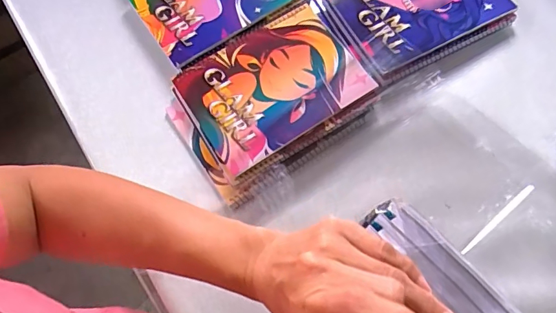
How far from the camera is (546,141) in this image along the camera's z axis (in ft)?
1.624

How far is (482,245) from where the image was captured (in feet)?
1.520

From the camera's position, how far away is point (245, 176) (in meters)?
0.479

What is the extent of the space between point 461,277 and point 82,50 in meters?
0.517

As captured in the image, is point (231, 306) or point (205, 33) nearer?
point (231, 306)

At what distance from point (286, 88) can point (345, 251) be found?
29.0 centimetres

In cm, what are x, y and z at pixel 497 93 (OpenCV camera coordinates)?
(25.8, -7.4, 50.6)

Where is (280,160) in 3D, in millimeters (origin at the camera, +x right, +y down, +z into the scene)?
(3, 4, 487)

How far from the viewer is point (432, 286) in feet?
0.864

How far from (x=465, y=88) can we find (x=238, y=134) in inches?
10.73

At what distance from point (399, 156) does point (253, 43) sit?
22.0 cm

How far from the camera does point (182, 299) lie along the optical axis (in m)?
0.438

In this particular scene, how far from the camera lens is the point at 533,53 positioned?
0.531 m

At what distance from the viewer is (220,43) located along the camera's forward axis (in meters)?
0.527

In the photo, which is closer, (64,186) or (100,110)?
(64,186)

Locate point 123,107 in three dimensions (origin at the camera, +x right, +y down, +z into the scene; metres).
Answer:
(-0.192, -0.061, 0.534)

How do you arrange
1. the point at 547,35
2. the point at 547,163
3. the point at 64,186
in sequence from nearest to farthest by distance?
the point at 64,186, the point at 547,163, the point at 547,35

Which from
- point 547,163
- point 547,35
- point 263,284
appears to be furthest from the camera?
point 547,35

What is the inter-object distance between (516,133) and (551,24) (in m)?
0.179

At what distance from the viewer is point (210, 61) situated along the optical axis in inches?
20.47

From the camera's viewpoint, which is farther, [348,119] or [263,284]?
[348,119]

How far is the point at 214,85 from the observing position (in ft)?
1.676

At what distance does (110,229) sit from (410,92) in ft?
1.231
